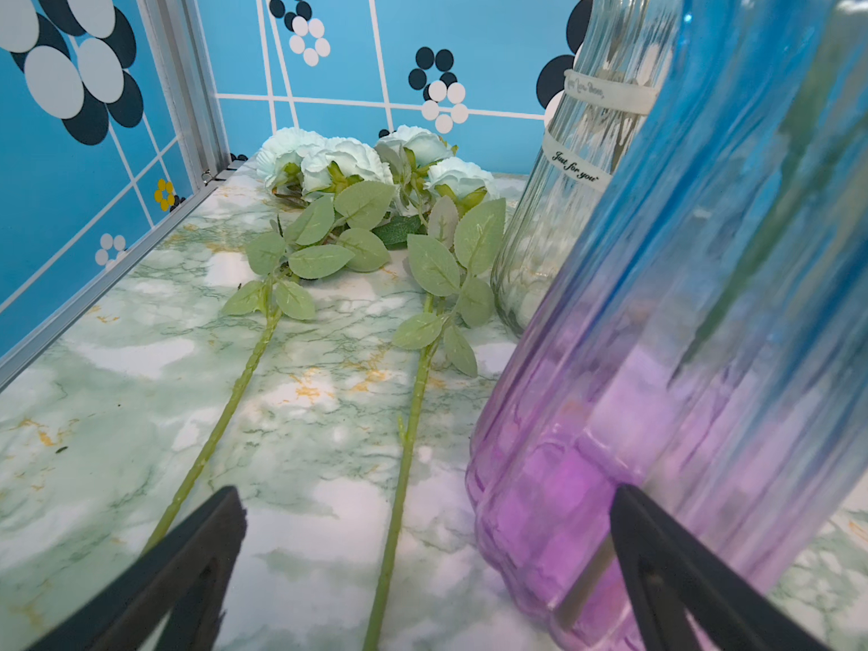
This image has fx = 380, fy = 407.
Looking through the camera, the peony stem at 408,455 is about 189 millimeters away.
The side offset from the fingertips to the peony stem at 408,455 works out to 6 millimeters left.
